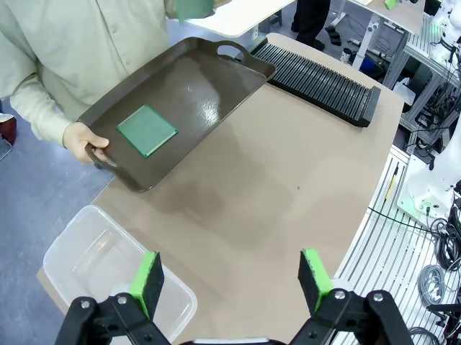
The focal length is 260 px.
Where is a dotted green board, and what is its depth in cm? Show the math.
Pixel: (146, 129)
Edges: (131, 144), (161, 116)
Apparent span = √((161 - 131)² + (144 - 116)²) = 41 px
True span ≈ 8.5 cm
Depth = focal length · true span / apparent span = 260 · 8.5 / 41 = 53.9 cm
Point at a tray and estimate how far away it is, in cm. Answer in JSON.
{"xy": [194, 85], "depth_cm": 56.8}
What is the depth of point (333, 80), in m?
0.787
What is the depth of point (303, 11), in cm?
185.6
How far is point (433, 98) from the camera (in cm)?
164.4
